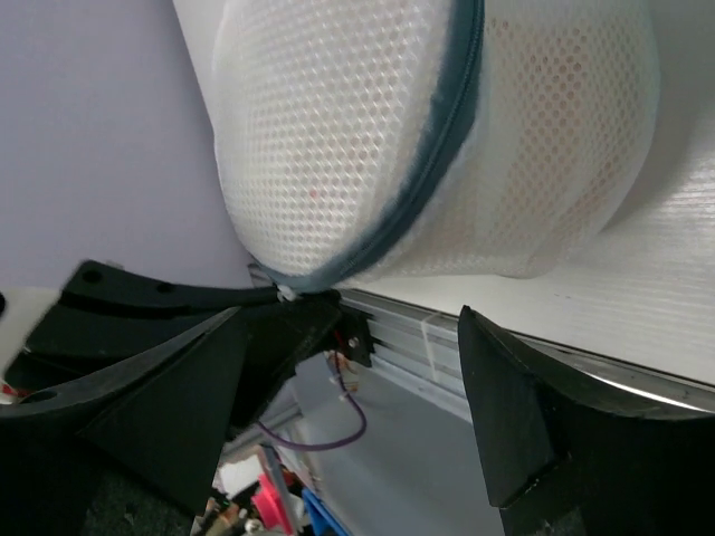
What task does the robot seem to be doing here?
It looks like it's handling a white mesh fabric item, maybe a laundry bag.
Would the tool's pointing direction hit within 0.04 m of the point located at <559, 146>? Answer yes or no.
no
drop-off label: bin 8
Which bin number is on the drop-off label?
The drop-off label says bin 8.
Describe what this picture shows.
A wrist camera view of black gripper fingers near a white mesh fabric item with dark teal trim on a white surface.
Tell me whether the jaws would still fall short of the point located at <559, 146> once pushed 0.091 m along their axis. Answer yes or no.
no
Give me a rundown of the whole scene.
A white mesh item with a dark teal edge lies on a light tabletop, with two dark gripper fingers in the foreground. Another black mechanical part with a purple cable is at the left, by the metal-framed table edge. Below the table there's some blurry clutter, including pink-red and blue things.
